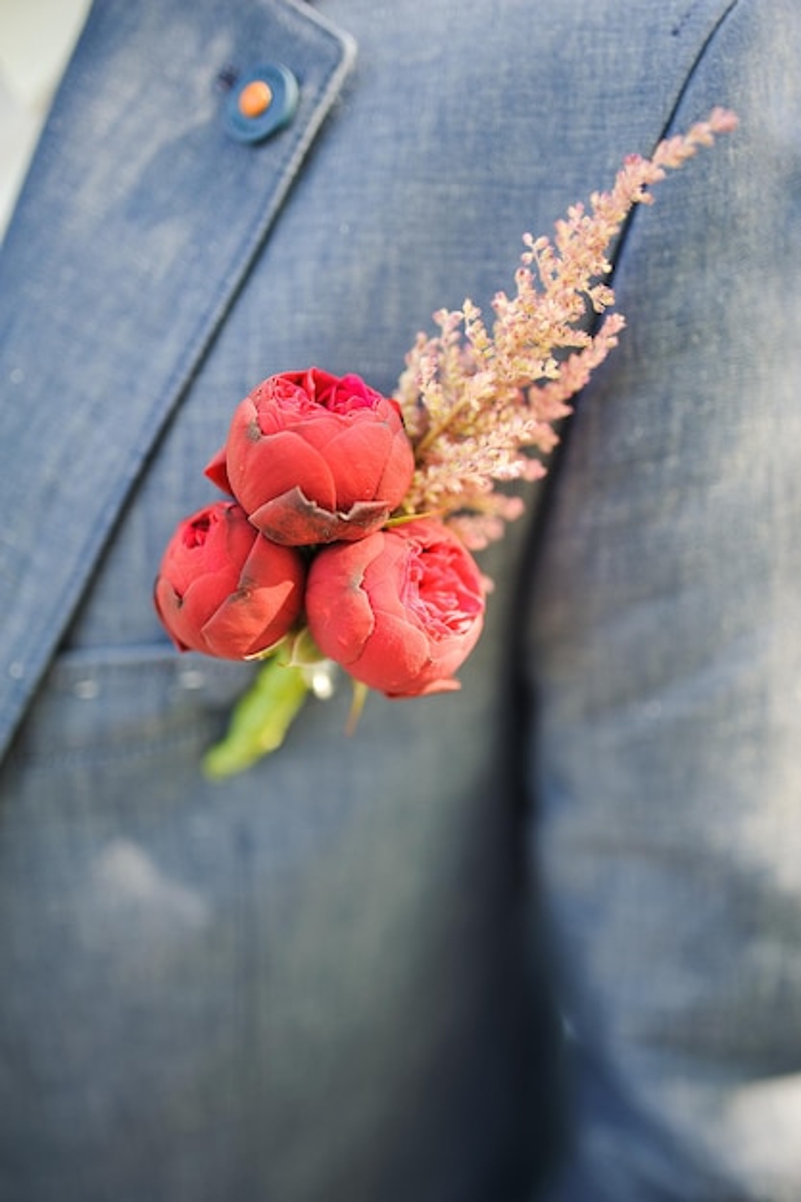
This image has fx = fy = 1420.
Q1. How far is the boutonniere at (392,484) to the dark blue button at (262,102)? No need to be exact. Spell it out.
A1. Eleven centimetres.

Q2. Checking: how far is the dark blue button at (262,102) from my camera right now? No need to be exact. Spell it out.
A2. Twenty-nine centimetres.

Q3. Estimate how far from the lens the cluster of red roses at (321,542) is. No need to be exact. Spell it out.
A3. Twenty-four centimetres.

